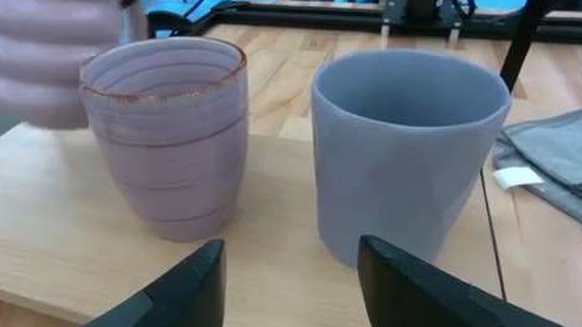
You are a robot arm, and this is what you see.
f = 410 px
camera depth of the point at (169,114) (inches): 7.1
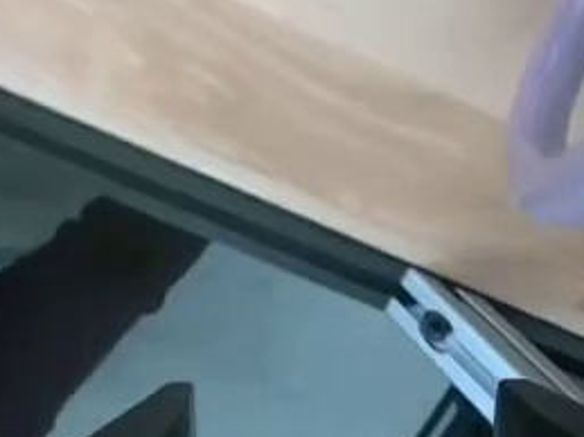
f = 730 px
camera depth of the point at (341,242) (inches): 9.7
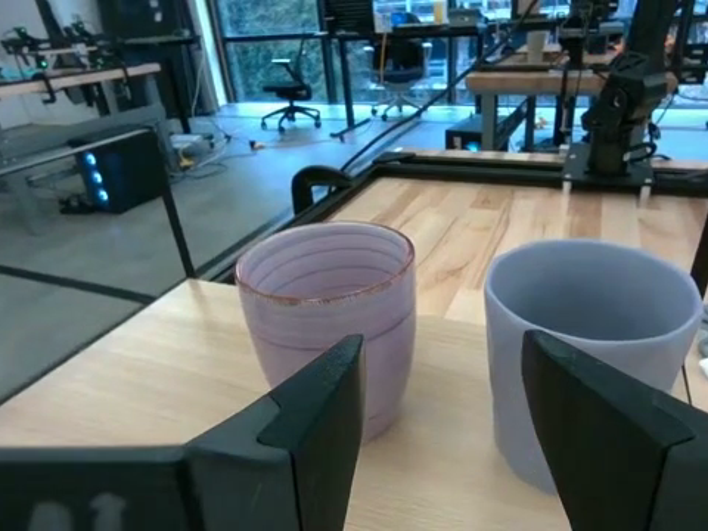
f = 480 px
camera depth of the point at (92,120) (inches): 132.1
